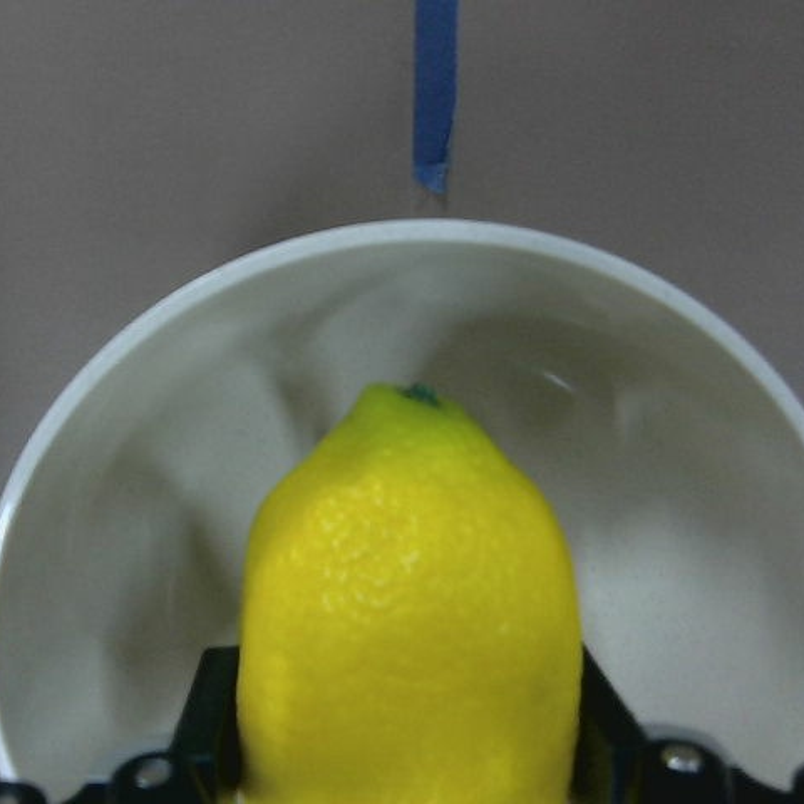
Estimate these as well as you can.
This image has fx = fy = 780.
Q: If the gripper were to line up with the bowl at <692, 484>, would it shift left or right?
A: Right, as far as I can tell.
